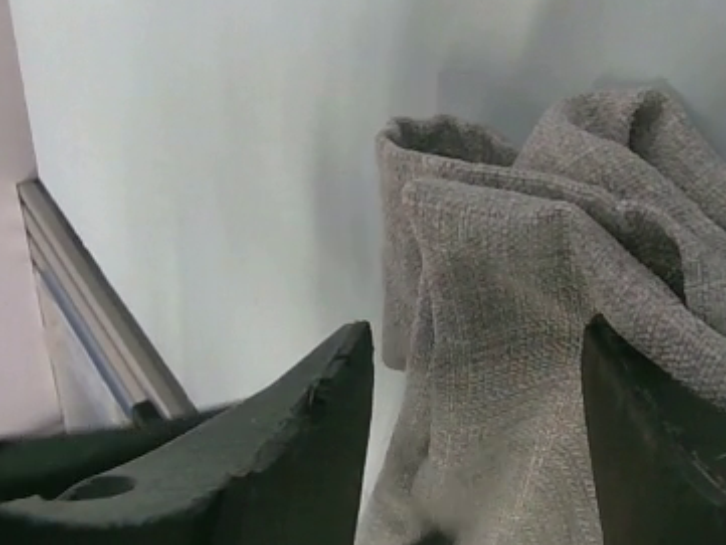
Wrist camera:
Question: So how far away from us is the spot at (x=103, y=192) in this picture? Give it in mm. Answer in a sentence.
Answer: It's roughly 439 millimetres from the lens.

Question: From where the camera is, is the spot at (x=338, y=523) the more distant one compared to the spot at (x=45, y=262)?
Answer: No.

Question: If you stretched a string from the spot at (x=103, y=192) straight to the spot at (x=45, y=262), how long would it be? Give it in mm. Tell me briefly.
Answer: Best guess: 198 millimetres.

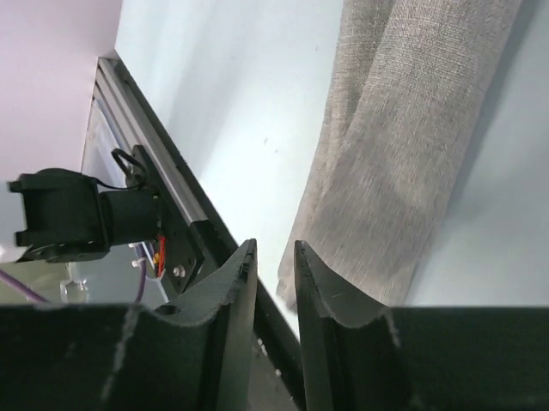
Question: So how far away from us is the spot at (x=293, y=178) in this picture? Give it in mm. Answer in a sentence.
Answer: It's roughly 252 millimetres from the lens.

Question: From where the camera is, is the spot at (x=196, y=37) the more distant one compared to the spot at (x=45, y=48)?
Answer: No.

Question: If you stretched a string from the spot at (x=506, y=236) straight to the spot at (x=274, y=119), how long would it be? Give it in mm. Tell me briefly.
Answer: Best guess: 175 millimetres.

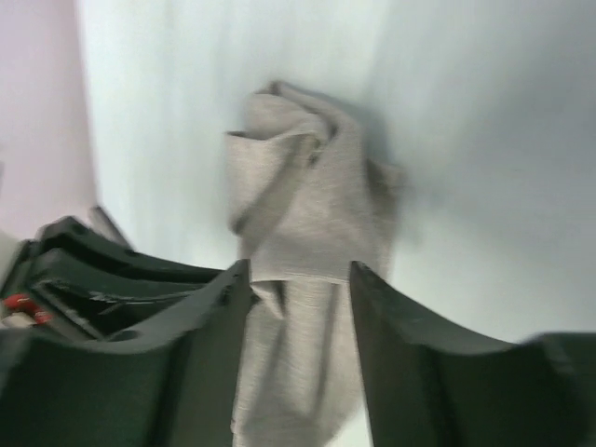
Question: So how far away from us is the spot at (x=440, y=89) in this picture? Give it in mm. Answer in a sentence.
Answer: It's roughly 160 millimetres from the lens.

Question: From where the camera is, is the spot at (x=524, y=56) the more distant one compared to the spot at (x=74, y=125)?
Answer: No.

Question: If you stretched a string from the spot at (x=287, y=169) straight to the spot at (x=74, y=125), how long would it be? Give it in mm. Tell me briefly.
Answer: Best guess: 498 millimetres.

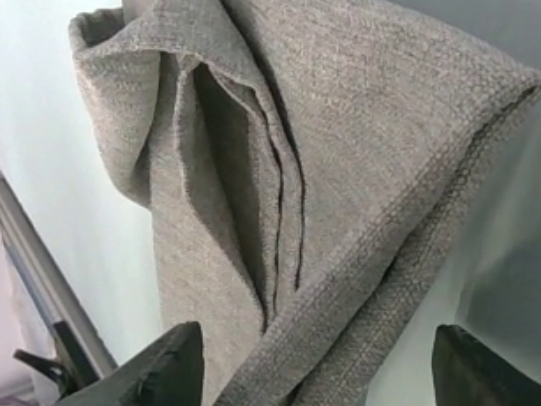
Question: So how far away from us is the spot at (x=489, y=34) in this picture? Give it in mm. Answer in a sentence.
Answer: It's roughly 133 millimetres from the lens.

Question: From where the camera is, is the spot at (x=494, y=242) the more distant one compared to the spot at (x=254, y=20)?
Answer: No.

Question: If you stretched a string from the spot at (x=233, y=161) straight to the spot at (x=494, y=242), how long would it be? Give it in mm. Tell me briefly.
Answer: Best guess: 80 millimetres.

